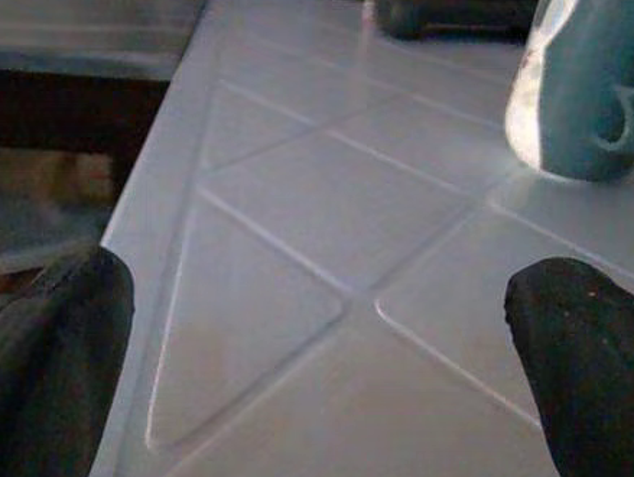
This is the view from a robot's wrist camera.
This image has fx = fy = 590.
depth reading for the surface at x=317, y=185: 28 centimeters
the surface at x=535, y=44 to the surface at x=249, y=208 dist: 17 centimeters
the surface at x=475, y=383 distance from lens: 17 centimeters
